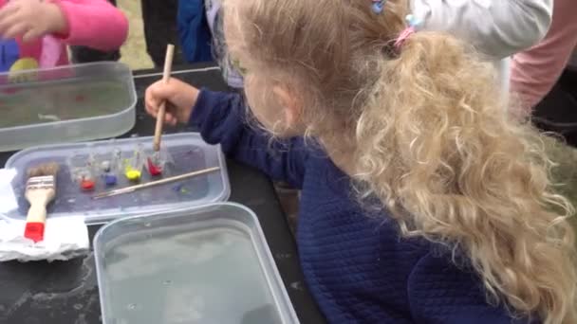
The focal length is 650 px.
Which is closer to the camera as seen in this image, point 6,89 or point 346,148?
point 346,148

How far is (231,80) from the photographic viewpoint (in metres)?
1.09

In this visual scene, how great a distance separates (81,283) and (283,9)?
39 centimetres

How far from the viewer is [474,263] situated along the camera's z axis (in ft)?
2.10

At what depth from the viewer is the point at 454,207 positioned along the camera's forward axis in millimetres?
631

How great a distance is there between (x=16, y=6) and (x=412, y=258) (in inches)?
32.4

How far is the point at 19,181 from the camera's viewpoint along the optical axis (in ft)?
2.96

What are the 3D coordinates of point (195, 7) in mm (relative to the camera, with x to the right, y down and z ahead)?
(-199, -331, 1391)

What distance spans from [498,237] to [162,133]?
0.56 m

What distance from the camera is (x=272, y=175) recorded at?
949mm

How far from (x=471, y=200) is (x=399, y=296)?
141mm

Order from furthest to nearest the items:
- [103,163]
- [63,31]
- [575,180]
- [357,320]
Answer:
[575,180]
[63,31]
[103,163]
[357,320]

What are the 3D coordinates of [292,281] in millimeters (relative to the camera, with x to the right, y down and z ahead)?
(5, 143, 779)

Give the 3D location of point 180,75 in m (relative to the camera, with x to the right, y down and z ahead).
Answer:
(-0.19, -0.15, 1.16)

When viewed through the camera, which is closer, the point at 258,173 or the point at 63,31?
the point at 258,173

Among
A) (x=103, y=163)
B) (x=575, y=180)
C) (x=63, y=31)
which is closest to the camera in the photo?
(x=103, y=163)

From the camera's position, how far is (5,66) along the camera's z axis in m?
1.23

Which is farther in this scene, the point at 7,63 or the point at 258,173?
the point at 7,63

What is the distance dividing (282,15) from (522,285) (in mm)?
362

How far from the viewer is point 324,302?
748 millimetres

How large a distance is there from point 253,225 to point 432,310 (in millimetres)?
280

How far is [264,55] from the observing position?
714 mm

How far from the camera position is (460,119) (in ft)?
2.09
